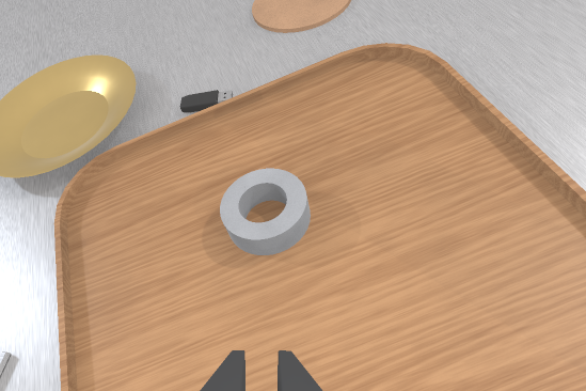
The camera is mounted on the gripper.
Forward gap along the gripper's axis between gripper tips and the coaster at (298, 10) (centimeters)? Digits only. 37.2
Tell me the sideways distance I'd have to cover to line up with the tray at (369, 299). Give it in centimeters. right: 6.2
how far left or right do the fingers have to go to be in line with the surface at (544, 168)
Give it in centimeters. right: 16.9
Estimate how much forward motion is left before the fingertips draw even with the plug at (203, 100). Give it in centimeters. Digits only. 28.6
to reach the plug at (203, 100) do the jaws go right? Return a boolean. false
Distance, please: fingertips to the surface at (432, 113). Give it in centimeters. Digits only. 25.7
